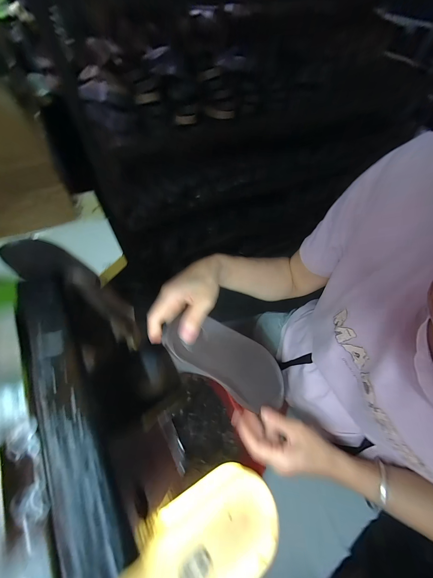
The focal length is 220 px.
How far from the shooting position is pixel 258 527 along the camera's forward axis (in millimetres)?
96

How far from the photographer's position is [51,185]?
542 millimetres

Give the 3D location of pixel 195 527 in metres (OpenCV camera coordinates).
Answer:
(-0.009, 0.097, 0.089)

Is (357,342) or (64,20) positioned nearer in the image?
(357,342)

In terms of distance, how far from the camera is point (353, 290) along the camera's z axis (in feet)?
0.903

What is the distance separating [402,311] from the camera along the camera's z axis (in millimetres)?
217

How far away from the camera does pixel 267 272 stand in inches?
15.47

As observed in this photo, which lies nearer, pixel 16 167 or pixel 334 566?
pixel 334 566

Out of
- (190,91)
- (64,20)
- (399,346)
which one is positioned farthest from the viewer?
(64,20)

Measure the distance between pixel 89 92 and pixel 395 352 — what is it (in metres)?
0.741

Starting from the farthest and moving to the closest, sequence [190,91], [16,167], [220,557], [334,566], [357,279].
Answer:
1. [190,91]
2. [16,167]
3. [334,566]
4. [357,279]
5. [220,557]

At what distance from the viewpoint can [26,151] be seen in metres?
0.474

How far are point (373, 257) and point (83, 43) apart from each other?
3.400 ft

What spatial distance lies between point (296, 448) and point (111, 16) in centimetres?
107.7

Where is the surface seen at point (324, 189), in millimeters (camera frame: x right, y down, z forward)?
(514, -472, 1038)

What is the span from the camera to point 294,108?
734 millimetres

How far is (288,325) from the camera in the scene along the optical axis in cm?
51.1

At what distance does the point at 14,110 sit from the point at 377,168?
2.091 feet

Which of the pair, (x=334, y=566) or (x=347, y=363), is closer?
(x=347, y=363)

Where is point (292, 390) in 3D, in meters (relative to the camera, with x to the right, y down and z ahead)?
(0.154, 0.205, 0.443)

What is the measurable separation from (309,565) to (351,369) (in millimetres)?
362

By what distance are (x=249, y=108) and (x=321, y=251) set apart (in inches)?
24.20

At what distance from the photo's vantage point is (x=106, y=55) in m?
0.698
